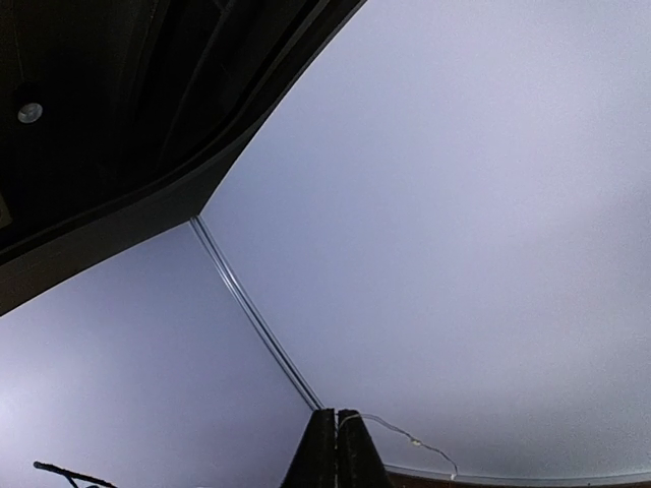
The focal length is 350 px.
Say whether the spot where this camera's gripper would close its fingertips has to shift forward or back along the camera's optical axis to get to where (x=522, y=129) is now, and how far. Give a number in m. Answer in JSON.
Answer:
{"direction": "forward", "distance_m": 0.266}

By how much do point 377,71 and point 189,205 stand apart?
347.5 centimetres

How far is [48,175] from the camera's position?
2.100 meters

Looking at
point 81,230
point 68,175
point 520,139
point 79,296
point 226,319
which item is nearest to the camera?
point 520,139

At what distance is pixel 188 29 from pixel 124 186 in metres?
1.606

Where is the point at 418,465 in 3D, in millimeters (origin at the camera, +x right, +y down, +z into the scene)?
(241, 612, 788)

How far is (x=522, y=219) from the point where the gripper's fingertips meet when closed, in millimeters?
409

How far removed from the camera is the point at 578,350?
0.406 meters

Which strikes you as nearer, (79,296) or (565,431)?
(565,431)

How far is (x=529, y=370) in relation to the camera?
18.73 inches

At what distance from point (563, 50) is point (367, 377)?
2.412ft

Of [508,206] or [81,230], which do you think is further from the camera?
[81,230]

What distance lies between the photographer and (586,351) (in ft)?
1.304

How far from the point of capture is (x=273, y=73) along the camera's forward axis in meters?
2.411

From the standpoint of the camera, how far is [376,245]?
0.586 m

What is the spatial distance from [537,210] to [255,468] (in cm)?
92.3

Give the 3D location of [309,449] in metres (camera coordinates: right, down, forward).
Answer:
(-0.005, 0.048, 0.070)

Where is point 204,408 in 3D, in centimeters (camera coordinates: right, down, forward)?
(-33.3, 44.1, 80.1)

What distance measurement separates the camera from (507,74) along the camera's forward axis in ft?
1.116

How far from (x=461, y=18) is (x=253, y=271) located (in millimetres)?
747

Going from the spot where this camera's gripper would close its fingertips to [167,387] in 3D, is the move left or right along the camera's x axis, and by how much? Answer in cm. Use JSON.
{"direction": "left", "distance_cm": 42.1}

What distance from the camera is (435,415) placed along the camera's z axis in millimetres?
661

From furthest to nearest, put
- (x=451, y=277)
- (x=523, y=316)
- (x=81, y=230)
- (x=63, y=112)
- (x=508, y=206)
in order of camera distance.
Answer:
(x=81, y=230) > (x=63, y=112) > (x=451, y=277) > (x=523, y=316) > (x=508, y=206)

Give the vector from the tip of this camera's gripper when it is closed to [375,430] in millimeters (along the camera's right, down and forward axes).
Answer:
(122, 460, 748)

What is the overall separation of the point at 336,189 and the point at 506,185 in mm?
290

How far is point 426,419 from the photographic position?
685 millimetres

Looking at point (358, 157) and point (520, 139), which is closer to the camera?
point (520, 139)
